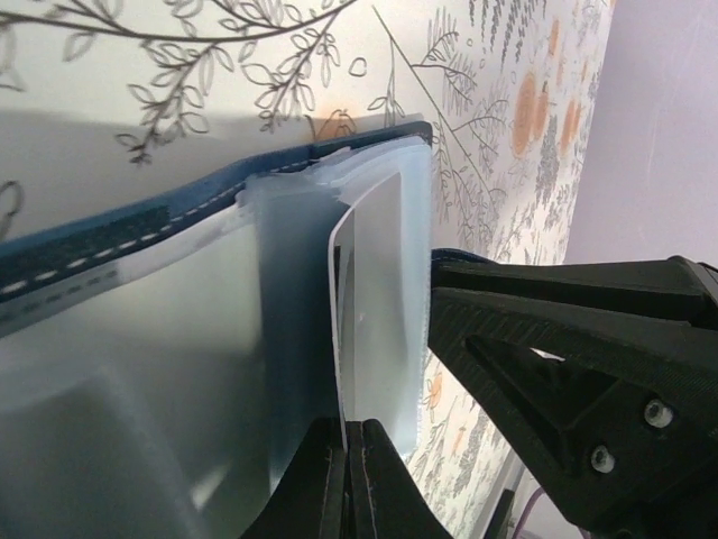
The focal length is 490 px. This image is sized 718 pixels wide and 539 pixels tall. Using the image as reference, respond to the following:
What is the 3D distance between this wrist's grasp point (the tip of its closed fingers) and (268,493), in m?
0.024

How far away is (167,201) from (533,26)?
0.214m

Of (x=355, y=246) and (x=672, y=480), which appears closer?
(x=355, y=246)

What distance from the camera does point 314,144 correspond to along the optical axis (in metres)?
0.096

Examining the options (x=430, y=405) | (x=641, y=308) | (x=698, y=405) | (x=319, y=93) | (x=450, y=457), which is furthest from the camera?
(x=450, y=457)

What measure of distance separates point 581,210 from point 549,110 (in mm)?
329

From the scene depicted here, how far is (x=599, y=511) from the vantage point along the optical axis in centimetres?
13.7

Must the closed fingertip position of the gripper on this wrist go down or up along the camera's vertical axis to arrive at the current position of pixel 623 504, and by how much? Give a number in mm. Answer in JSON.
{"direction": "down", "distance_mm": 30}

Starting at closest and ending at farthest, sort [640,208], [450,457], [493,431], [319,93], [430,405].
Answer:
[319,93] → [430,405] → [450,457] → [493,431] → [640,208]

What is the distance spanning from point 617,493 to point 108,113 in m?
0.149

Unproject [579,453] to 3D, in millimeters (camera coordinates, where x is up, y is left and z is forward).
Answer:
(-53, -63, 141)

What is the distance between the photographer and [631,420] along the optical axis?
12.9 centimetres

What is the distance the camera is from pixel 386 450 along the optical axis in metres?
0.076

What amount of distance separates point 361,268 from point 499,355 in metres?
0.066

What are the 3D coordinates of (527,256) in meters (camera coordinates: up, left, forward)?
(0.009, -0.116, 0.339)

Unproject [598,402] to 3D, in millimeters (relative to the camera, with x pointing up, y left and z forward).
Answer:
(-39, -69, 143)

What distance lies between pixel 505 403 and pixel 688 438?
0.043 m

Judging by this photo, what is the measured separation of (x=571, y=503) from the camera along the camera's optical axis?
140 millimetres

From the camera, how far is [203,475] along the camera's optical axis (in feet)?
0.272

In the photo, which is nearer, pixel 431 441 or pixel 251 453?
pixel 251 453

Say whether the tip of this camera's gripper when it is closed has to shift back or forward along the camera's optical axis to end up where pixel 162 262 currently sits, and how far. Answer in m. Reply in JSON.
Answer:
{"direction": "back", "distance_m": 0.029}

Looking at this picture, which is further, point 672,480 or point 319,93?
point 672,480

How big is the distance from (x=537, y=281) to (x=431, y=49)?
0.238ft

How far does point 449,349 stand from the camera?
14.2 centimetres

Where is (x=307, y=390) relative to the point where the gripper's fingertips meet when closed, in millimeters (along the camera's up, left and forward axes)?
(10, 8, 2)

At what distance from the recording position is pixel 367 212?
0.106 m

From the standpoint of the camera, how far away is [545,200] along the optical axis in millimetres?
349
